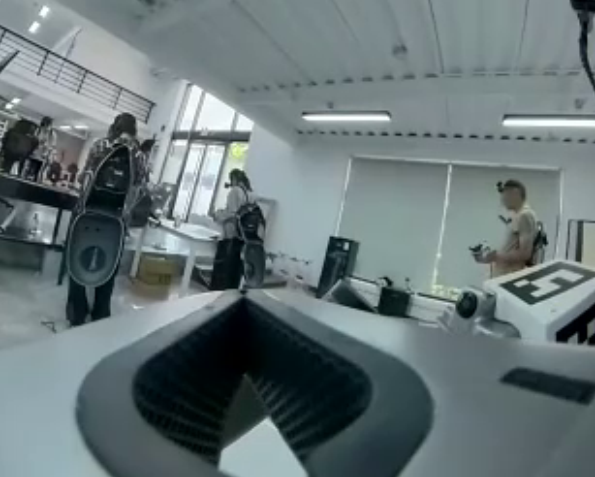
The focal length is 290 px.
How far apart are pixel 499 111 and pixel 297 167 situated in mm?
3492

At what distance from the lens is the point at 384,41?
7.520ft

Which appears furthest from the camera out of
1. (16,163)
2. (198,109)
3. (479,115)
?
(198,109)

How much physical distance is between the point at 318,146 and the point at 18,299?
5.002m

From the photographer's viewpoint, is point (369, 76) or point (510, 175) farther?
point (510, 175)

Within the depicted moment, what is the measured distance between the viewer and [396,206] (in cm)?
502.0

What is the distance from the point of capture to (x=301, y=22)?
86.56 inches

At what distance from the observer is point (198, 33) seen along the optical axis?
2.549 metres

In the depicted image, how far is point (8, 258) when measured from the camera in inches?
83.97

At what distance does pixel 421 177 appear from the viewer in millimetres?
4843

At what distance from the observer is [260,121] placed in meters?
4.534

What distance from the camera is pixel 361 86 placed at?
10.324ft

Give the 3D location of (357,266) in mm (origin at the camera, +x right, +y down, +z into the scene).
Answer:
(1035, 498, 5258)

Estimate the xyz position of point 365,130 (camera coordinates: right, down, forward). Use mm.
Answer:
(1225, -1803, 4842)

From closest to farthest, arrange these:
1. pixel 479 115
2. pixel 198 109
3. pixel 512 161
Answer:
1. pixel 479 115
2. pixel 512 161
3. pixel 198 109

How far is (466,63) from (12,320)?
428.6 cm

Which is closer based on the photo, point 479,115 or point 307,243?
point 479,115

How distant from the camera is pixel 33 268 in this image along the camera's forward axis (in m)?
2.253

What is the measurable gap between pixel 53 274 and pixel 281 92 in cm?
352.7

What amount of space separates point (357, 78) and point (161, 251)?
3325 millimetres

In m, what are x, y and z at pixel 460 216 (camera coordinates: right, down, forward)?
(2.644, -0.252, 4.644)

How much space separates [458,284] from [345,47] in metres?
3.958

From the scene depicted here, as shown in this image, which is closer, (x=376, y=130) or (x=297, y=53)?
(x=297, y=53)
